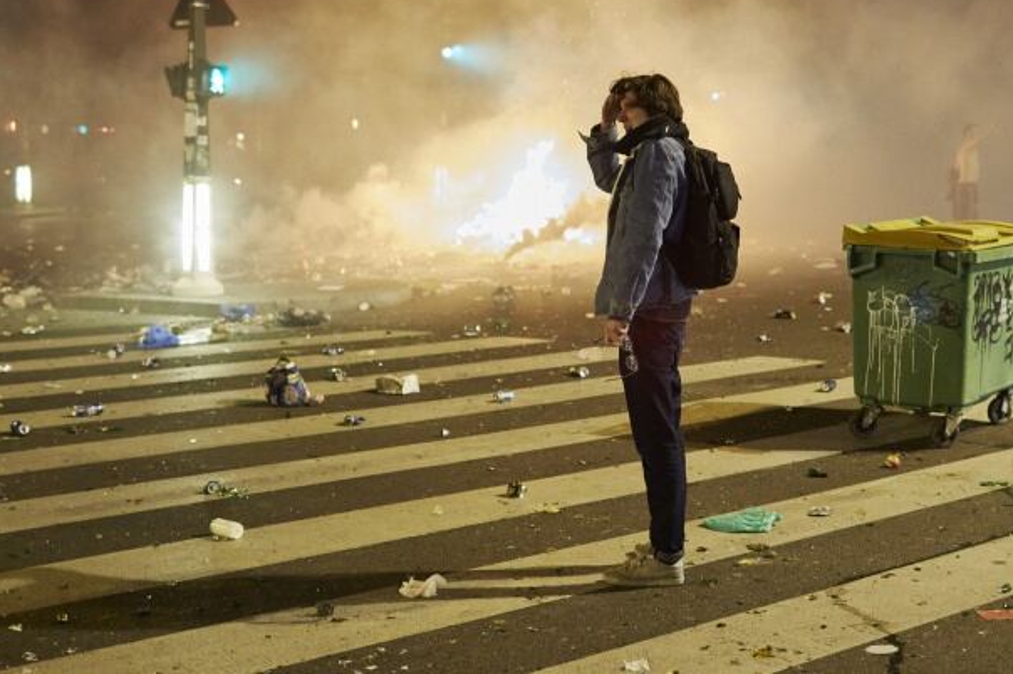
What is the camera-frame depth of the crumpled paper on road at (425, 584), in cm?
485.2
